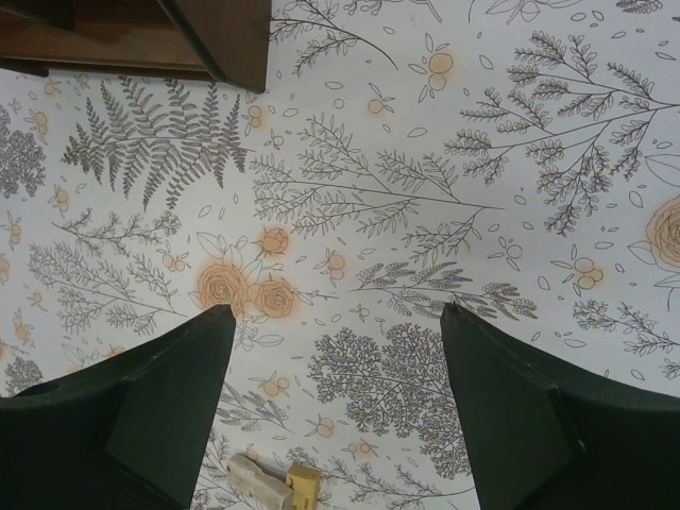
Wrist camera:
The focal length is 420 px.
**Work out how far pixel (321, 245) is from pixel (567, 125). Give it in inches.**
6.1 in

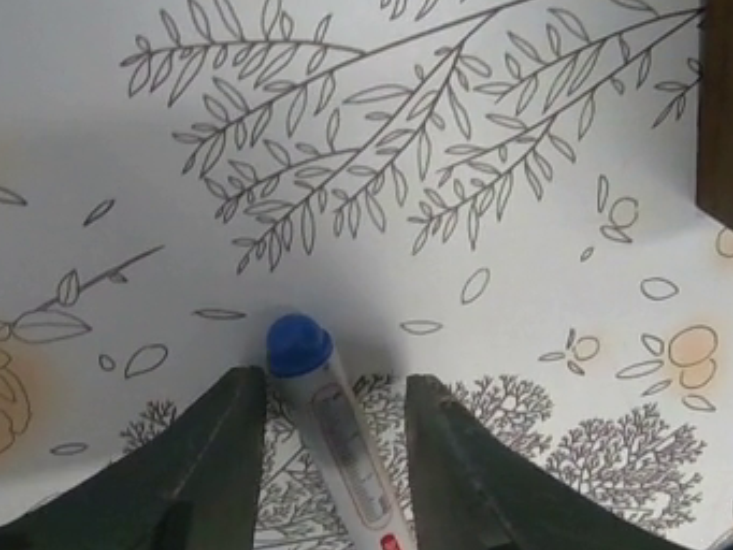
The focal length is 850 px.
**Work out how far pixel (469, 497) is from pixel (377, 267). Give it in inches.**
2.4 in

